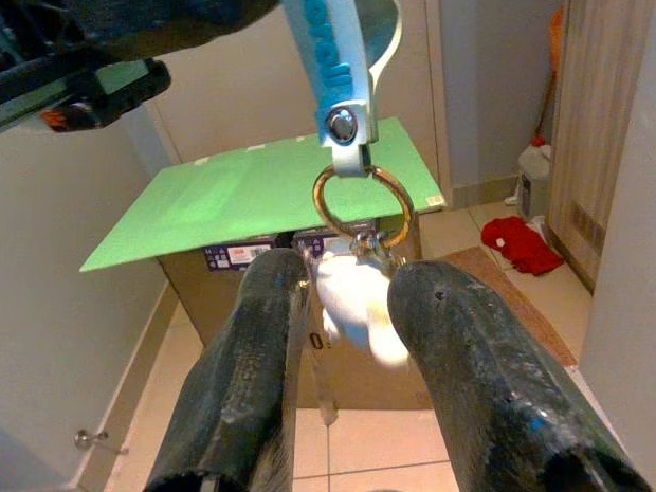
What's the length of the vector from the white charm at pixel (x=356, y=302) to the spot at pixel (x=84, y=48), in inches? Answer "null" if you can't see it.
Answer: about 3.8 inches
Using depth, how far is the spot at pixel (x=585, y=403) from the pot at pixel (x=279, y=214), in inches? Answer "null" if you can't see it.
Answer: null
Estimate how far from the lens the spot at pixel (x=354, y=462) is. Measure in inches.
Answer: about 36.3 inches
